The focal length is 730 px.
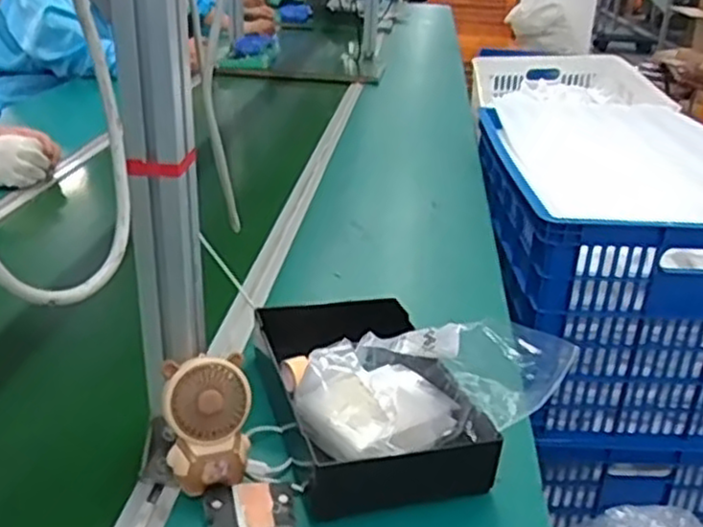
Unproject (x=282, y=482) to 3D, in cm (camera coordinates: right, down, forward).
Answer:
(-5.7, 18.0, 60.3)

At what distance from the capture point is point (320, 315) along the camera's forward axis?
76.3 centimetres

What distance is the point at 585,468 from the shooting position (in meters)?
1.25

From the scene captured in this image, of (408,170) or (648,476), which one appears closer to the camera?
(648,476)

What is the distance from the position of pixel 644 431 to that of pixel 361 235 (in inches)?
23.00

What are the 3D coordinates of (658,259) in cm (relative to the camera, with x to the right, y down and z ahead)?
(45.4, -0.6, 108.6)

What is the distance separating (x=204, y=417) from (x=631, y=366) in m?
0.81

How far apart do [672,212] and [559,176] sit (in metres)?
0.24

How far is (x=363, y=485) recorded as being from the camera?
0.57m

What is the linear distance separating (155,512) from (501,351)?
323mm

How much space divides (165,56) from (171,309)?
0.20 metres

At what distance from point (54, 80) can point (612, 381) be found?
1563 mm

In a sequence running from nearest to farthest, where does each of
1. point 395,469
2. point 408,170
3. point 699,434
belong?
point 395,469 < point 699,434 < point 408,170

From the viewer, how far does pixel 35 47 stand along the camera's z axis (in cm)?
187.0

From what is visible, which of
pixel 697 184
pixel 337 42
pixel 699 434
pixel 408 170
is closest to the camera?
pixel 699 434

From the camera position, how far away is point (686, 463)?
1210 mm

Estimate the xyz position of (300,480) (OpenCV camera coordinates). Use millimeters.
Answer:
(-42, 180, 608)

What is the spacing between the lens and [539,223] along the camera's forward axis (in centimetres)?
105.8

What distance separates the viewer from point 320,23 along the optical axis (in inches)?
109.97

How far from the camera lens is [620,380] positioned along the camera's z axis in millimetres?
1179

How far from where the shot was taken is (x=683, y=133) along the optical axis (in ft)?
4.89

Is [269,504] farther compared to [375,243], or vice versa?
[375,243]

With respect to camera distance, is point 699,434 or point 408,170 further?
point 408,170
